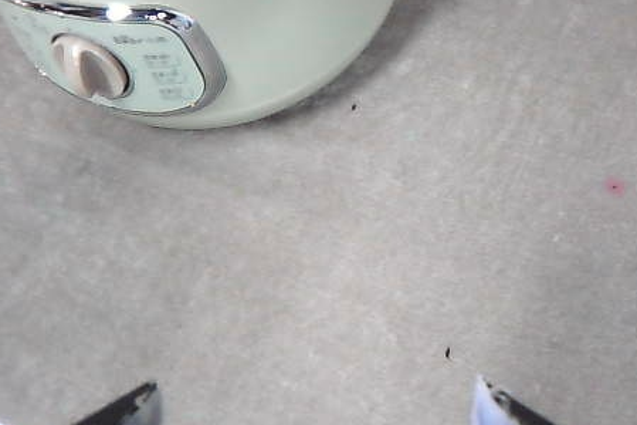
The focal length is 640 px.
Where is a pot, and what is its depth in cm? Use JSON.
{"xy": [192, 22], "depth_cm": 30.3}
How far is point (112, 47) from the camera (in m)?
0.315
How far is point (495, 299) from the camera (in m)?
0.340
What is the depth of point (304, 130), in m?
0.394
